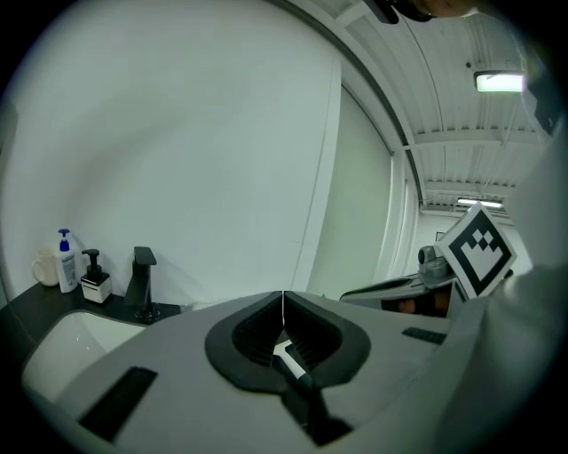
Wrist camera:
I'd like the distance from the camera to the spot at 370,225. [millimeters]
The camera is 1181 millimeters from the spot at 370,225.

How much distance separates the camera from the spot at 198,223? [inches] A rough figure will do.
That's 13 inches.

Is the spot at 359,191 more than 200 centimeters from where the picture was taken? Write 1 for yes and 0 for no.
0

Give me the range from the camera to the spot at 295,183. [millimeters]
Maybe 491 millimeters.

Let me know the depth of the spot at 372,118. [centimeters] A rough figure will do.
About 111 centimeters.

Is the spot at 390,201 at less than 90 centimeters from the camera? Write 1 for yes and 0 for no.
0

